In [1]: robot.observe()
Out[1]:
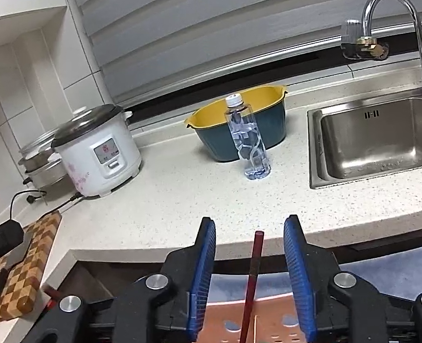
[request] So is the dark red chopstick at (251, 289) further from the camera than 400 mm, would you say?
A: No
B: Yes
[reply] A
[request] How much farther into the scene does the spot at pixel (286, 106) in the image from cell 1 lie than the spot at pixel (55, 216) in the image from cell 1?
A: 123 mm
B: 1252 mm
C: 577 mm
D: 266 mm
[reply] A
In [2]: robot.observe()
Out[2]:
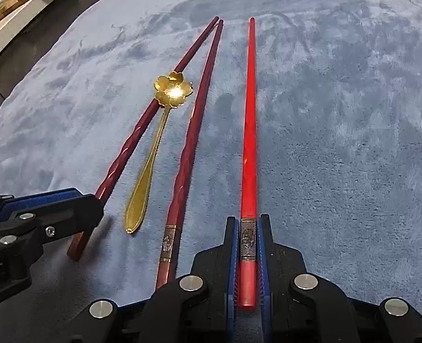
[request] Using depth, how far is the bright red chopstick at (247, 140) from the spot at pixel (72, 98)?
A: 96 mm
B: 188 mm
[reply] B
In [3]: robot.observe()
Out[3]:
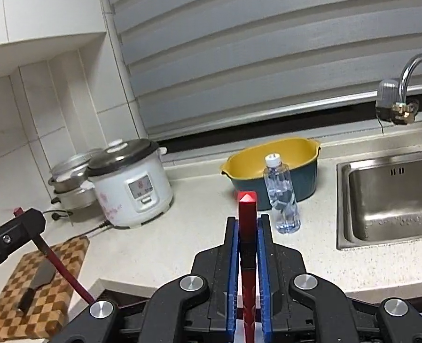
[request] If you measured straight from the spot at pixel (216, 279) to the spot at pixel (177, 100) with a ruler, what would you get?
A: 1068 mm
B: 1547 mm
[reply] A
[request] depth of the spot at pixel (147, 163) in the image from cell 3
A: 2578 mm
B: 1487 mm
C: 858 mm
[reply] C
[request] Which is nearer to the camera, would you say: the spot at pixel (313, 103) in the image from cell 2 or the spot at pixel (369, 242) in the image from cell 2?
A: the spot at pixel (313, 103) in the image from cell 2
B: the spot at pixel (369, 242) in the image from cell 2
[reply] B
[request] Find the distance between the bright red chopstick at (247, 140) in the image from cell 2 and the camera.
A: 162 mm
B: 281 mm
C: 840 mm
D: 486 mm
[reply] A
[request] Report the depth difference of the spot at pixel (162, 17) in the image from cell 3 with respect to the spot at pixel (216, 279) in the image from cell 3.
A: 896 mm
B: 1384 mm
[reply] A
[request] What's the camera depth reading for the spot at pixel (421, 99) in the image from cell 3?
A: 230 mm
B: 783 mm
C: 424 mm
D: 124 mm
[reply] B
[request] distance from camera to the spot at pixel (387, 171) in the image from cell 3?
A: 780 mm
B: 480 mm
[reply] A
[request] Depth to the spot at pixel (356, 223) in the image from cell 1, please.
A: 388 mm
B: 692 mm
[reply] A
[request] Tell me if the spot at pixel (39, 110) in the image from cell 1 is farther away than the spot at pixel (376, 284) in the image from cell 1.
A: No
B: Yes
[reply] B
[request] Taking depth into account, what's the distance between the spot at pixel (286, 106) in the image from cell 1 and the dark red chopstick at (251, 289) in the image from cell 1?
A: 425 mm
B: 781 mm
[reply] B
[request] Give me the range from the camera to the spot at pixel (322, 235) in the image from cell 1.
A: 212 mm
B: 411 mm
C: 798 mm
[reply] B
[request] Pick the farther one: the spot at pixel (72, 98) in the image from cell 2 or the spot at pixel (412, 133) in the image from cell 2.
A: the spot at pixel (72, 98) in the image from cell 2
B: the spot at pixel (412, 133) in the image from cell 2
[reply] A
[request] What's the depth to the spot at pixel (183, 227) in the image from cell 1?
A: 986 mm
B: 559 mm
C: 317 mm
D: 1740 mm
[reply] B
